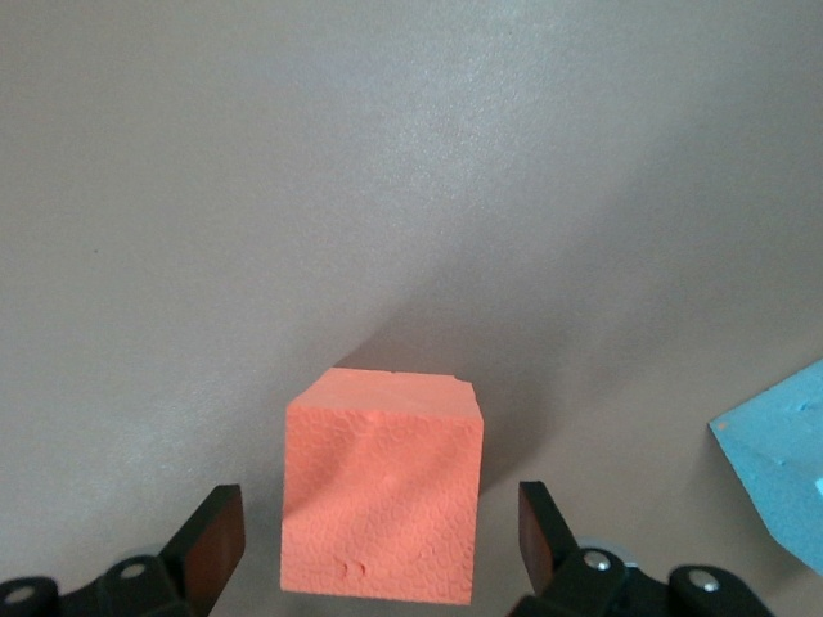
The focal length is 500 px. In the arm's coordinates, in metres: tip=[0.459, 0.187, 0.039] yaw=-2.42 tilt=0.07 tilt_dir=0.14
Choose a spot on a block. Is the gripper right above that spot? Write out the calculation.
Block: at (383, 446)
Going straight down, the gripper lands at: (381, 491)
Offset right in the image ~ 0.002 m
Offset up in the image ~ 0.019 m
Image right, in the arm's axes = (cos(yaw), sin(yaw)) = (cos(-2.42), sin(-2.42)) = (-0.751, -0.661)
Image up, in the arm's axes = (-sin(yaw), cos(yaw)) = (0.661, -0.751)
Move = offset right * image right + offset up * image up = 0.002 * (-0.751, -0.661) + 0.019 * (0.661, -0.751) = (0.011, -0.016) m
New position = tip + move = (0.459, 0.187) + (0.011, -0.016) = (0.470, 0.171) m
Length of the move = sqrt(0.011**2 + (-0.016)**2) = 0.019 m
Lined up (within 0.02 m)? 0.019 < 0.02, so yes
